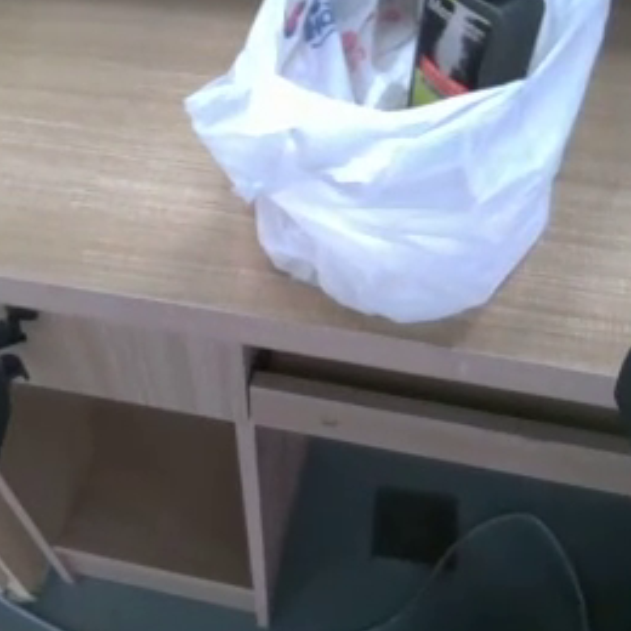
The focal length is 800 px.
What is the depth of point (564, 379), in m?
0.410
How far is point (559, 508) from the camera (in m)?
1.090
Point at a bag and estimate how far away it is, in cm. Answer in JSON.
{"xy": [416, 122], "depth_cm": 32.5}
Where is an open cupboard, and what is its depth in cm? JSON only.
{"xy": [139, 498], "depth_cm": 99.9}
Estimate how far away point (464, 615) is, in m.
1.017
